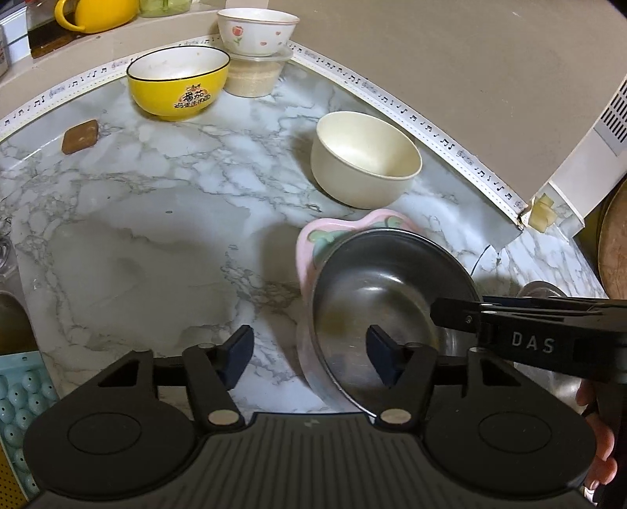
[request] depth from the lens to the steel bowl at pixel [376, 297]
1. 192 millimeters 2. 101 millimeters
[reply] 1. 192 millimeters
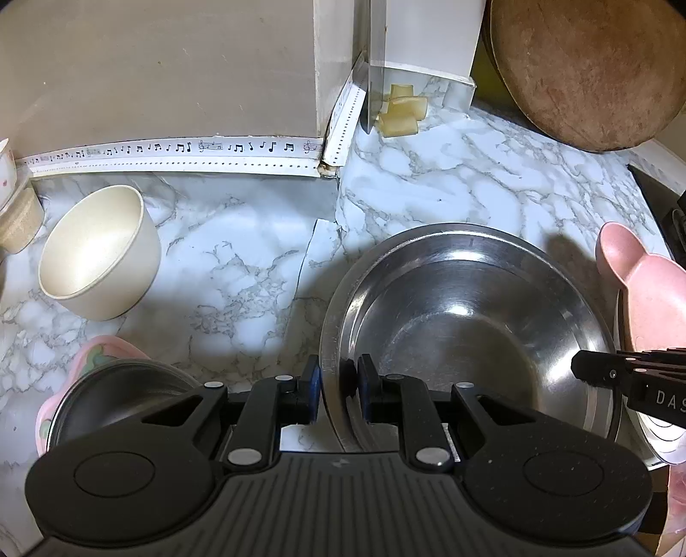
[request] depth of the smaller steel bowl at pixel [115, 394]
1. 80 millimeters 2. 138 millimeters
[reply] 2. 138 millimeters
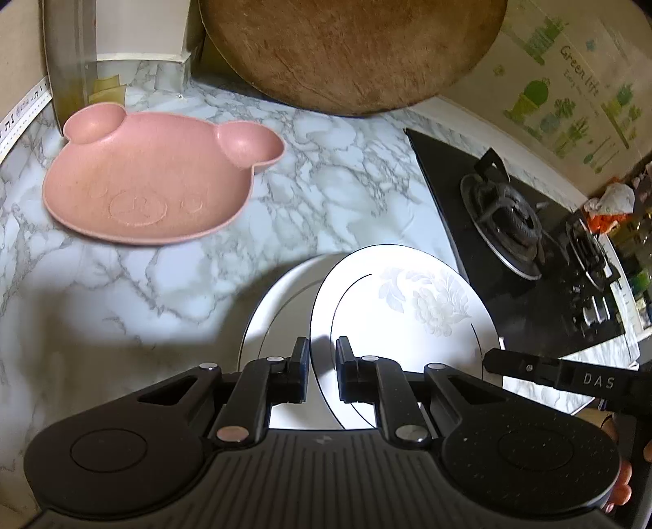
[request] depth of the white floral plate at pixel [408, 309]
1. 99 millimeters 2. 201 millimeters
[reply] 2. 201 millimeters
